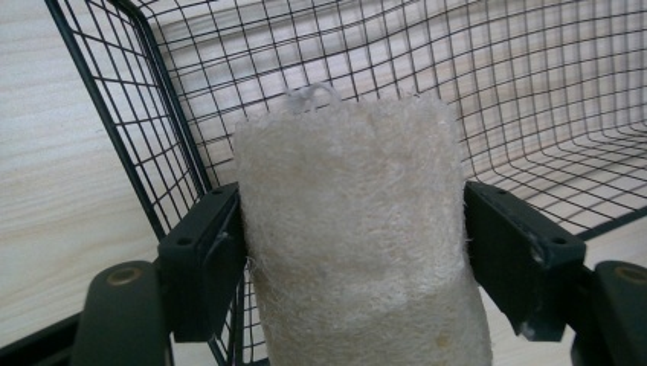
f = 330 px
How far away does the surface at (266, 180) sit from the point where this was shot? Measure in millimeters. Approximately 78 mm.
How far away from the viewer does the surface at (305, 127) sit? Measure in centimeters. Approximately 7.2 cm.
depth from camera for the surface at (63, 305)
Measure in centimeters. Approximately 18.1 cm.
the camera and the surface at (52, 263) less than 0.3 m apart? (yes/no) Yes.
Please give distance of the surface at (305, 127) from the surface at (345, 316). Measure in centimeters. Approximately 4.4 cm.
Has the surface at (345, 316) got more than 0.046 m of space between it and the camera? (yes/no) Yes.
